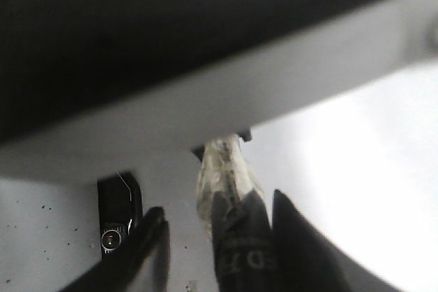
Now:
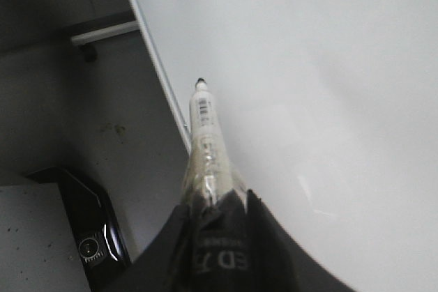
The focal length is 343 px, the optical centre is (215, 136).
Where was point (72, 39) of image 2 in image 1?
hidden
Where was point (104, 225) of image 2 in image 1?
[130, 220]
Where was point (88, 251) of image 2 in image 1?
[109, 243]
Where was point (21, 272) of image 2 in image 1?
[44, 251]
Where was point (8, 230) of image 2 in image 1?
[42, 207]
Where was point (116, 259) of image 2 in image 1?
hidden
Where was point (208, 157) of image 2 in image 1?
moved
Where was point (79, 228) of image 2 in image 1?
[107, 218]
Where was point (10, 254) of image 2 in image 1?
[39, 231]
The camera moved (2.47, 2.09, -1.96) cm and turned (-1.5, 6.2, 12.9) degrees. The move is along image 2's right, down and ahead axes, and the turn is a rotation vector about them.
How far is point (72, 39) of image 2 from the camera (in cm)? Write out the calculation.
In image 1: hidden, so can't triangulate
Depth ≈ 116.3 cm
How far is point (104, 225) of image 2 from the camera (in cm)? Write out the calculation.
In image 1: (130, 220)
Lens distortion: small
Without the rotation = (130, 220) rotated by (1.5, -6.2, -12.9) degrees = (111, 234)
Parallax in y = 234 − 225 = 9 px, too small to triangulate
Depth ≈ 95.2 cm
